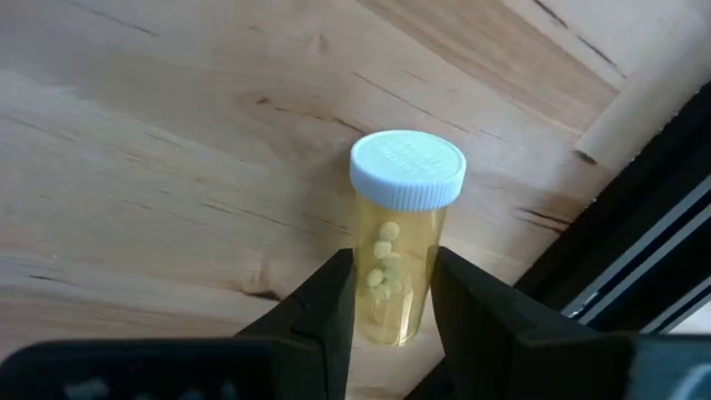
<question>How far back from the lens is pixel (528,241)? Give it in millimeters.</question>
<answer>about 135 millimetres</answer>
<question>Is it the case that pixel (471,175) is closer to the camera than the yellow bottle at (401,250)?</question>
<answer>no</answer>
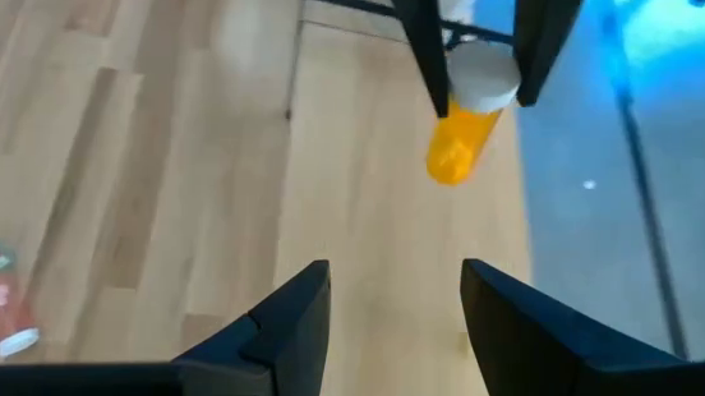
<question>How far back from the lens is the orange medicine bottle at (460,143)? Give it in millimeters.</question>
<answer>about 170 millimetres</answer>
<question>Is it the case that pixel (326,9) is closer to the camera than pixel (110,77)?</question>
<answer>yes</answer>
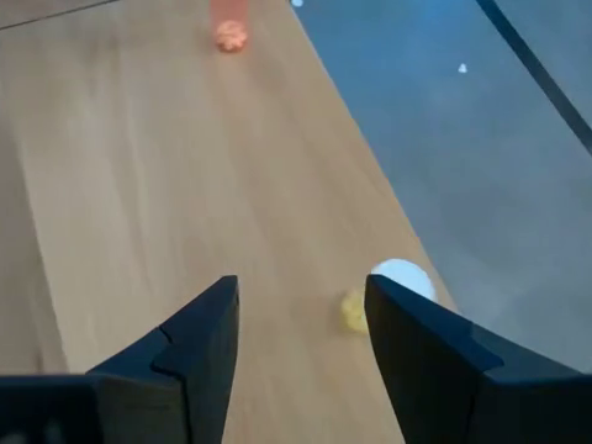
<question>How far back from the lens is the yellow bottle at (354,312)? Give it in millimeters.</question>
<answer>about 208 millimetres</answer>
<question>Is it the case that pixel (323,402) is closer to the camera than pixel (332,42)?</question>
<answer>yes</answer>
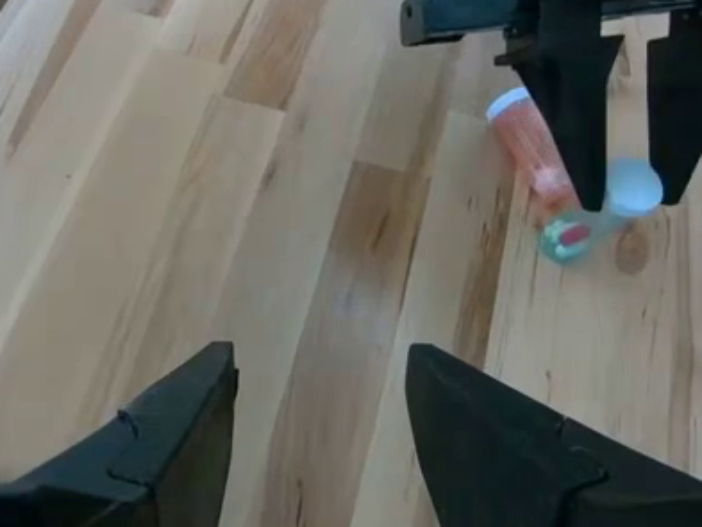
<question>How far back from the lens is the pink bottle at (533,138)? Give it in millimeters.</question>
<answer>about 320 millimetres</answer>
